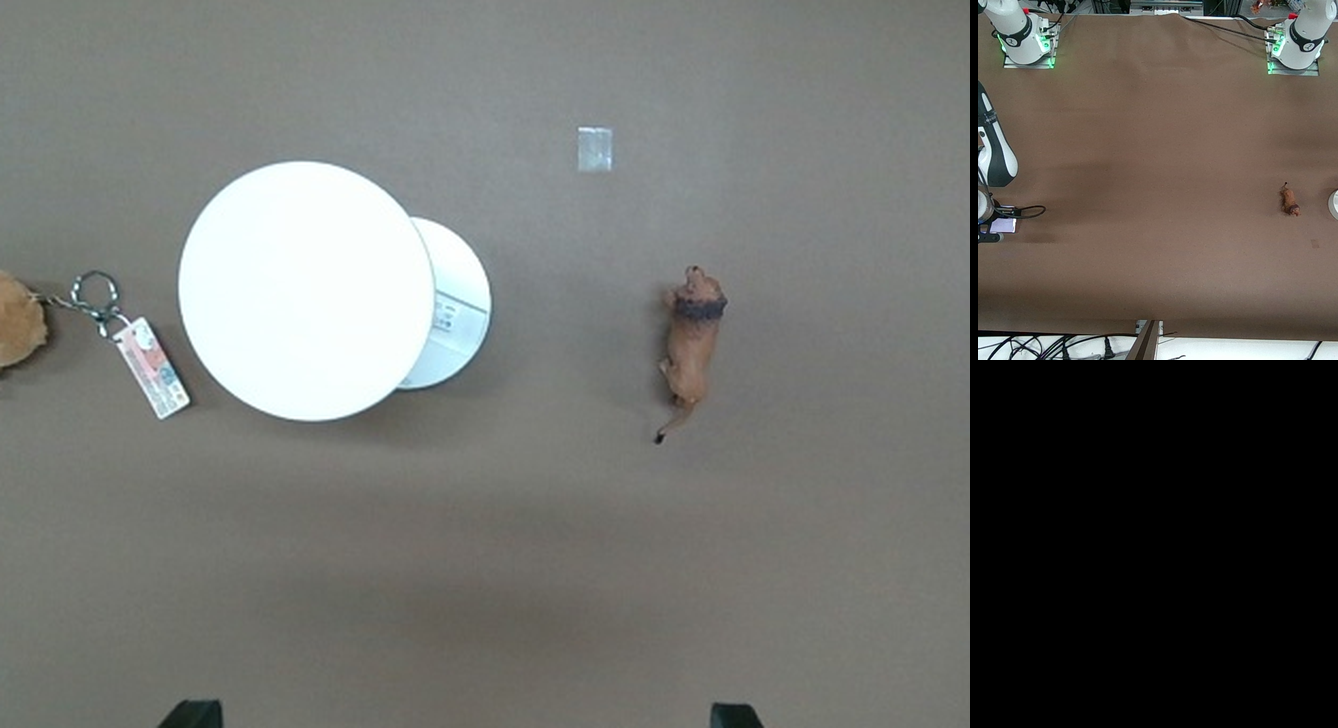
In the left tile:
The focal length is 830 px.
Looking at the wrist feed, should the fingers be moved up or down to point at the disc at <307, 293>?
=> Up
How far is the disc at <307, 293> displaced sideways from the gripper fingers?
=> Left: 0.087 m
How much more forward travel do the fingers need to be level with the disc at <307, 293>?
=> 0.216 m
